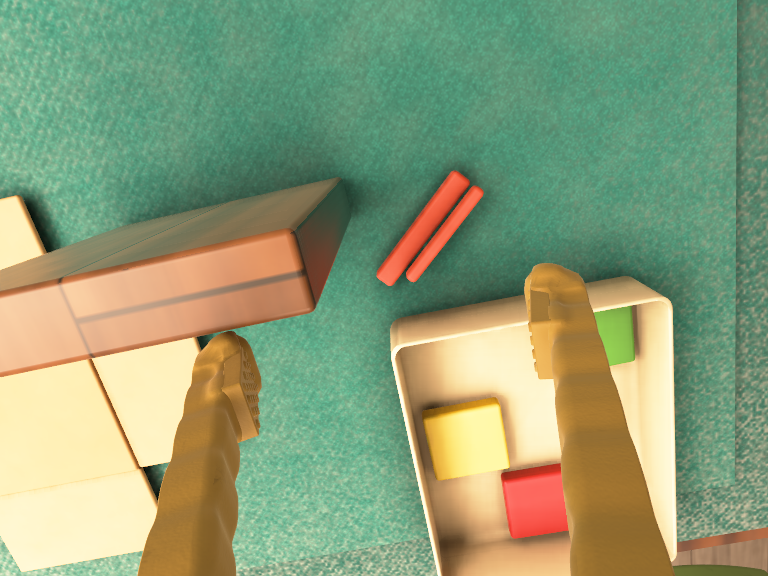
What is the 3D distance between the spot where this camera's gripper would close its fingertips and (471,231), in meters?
0.183

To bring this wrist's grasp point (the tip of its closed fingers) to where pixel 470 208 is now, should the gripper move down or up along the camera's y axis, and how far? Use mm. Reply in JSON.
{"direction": "up", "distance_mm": 65}

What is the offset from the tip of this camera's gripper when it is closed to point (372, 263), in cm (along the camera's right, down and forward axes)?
(-1.0, -3.2, 17.2)

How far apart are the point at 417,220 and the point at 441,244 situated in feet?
0.084

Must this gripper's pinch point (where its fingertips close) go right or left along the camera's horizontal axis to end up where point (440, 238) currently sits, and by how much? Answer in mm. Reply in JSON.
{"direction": "right", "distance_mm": 35}

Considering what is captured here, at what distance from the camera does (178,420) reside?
36.9cm

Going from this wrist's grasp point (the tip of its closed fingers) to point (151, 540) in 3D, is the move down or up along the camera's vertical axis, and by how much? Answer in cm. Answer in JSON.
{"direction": "down", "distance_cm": 3.0}

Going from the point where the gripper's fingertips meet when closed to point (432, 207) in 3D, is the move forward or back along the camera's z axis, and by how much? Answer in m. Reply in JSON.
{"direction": "forward", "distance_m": 0.147}

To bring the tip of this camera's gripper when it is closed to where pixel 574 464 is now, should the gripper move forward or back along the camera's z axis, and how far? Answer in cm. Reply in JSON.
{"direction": "back", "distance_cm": 9.3}

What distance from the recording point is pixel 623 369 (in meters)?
0.367

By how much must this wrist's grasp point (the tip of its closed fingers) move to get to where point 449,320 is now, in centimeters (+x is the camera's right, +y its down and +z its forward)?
(4.3, 0.7, 15.7)

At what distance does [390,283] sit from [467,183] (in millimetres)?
85

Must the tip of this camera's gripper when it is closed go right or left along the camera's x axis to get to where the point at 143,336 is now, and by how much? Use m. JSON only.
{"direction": "left", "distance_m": 0.083}

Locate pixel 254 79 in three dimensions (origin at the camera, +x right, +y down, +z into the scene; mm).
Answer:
(-83, -133, 308)

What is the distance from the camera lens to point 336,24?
298 millimetres

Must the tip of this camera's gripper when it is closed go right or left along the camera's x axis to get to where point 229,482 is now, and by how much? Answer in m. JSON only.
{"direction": "left", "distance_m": 0.036}

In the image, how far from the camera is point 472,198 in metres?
0.303

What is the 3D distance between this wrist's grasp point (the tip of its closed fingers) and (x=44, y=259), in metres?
0.175

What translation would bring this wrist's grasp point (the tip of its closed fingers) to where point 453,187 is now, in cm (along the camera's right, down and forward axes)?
(4.4, -8.0, 14.3)

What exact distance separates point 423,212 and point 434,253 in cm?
3.0
